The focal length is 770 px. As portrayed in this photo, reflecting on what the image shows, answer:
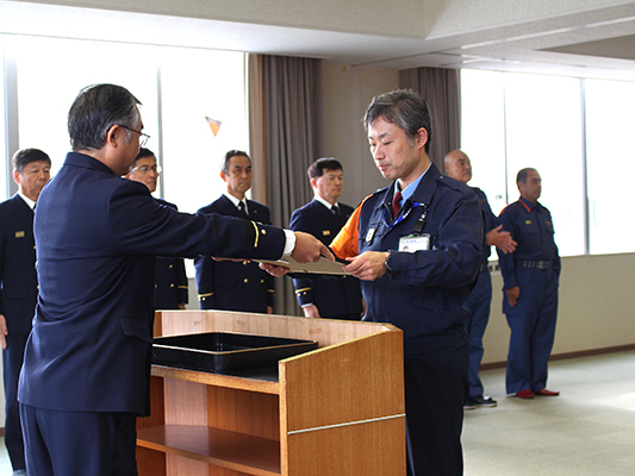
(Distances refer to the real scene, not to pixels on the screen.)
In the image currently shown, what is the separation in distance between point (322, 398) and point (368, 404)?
7.5 inches

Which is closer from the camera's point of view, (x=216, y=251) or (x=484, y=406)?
(x=216, y=251)

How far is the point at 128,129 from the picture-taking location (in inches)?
89.7

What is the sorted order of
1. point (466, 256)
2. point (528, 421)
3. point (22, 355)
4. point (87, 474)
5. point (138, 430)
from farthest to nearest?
1. point (528, 421)
2. point (22, 355)
3. point (138, 430)
4. point (466, 256)
5. point (87, 474)

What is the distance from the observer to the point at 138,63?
20.5 ft

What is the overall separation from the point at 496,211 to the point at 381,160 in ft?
18.7

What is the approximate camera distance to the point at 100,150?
2257 millimetres

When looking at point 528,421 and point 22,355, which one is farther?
point 528,421

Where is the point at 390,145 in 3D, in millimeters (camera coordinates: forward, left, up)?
(2727, -258, 327)

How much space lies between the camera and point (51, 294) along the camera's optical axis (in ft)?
7.19

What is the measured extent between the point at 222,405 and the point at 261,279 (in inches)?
91.8

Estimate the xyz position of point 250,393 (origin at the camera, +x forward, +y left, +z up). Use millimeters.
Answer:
(3015, 262, -610)

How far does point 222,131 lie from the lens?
259 inches

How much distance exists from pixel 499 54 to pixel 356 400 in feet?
17.6

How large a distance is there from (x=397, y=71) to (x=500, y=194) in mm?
1759

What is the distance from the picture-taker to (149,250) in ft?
7.08

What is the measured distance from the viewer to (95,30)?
545 centimetres

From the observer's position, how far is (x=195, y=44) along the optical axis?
6045 millimetres

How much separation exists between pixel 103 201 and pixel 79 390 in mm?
527

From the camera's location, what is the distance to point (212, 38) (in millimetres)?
5859

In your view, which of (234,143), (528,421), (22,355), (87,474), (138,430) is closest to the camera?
(87,474)

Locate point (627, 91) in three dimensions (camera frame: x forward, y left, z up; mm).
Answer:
(9241, -3708, 1762)

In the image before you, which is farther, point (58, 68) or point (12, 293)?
point (58, 68)
